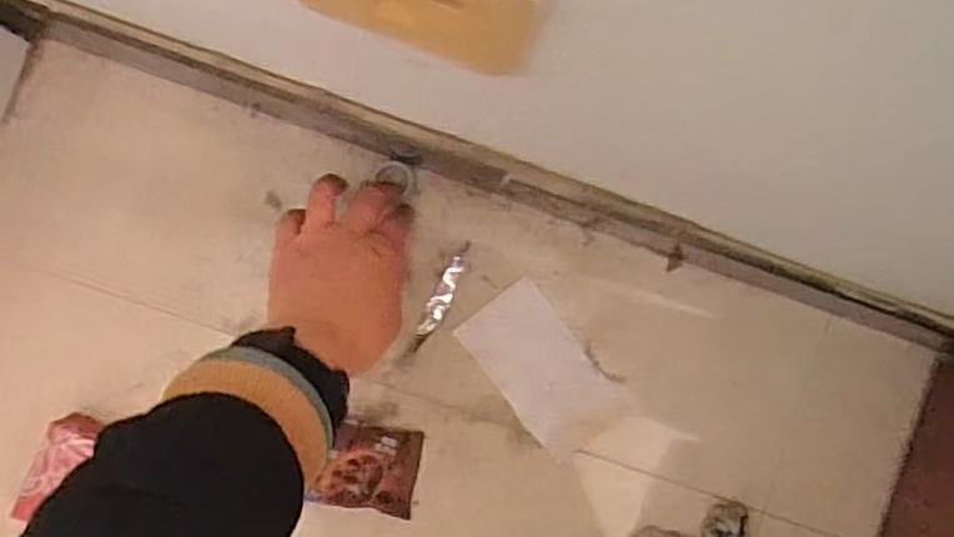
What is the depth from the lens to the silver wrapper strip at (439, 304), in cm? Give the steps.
Edges: (470, 242), (413, 353)
Actual size across the line of sight ~ 8.9 cm
Apparent size = sqrt((470 - 413)**2 + (353 - 242)**2) = 125 px
Focal length ~ 740 px
Depth = focal length * actual size / apparent size = 740 * 8.9 / 125 = 52.7 cm
